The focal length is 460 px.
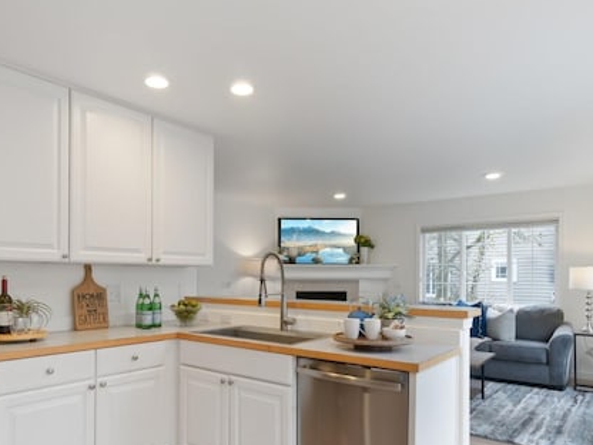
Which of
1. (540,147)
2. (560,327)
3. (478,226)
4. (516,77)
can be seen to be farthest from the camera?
(478,226)

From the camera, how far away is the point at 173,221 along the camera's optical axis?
10.6 ft

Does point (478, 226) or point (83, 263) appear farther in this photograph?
point (478, 226)

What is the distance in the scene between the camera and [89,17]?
1924 mm

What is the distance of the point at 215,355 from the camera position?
8.52ft

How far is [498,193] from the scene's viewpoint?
625 centimetres

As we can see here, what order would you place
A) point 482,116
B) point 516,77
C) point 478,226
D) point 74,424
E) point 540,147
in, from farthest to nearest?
1. point 478,226
2. point 540,147
3. point 482,116
4. point 516,77
5. point 74,424

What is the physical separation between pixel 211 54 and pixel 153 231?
1.31 m

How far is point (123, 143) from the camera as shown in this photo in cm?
293

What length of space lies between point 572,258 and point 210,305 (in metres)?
4.59

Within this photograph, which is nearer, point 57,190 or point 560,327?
point 57,190

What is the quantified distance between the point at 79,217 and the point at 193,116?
3.41 feet

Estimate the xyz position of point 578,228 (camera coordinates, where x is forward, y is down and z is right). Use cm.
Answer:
(576, 10, 330)

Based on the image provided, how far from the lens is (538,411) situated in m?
4.20

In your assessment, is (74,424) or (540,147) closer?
(74,424)

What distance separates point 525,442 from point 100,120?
3.69m

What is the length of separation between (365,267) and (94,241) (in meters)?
4.70

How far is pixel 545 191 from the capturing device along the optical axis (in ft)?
19.7

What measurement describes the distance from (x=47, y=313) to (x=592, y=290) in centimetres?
560

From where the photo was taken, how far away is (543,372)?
506 cm

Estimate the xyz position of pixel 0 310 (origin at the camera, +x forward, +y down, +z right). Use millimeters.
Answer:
(2282, 463, -1567)

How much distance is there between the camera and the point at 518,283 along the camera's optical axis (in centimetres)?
618

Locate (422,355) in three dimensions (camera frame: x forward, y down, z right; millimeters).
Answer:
(2097, 606, 564)
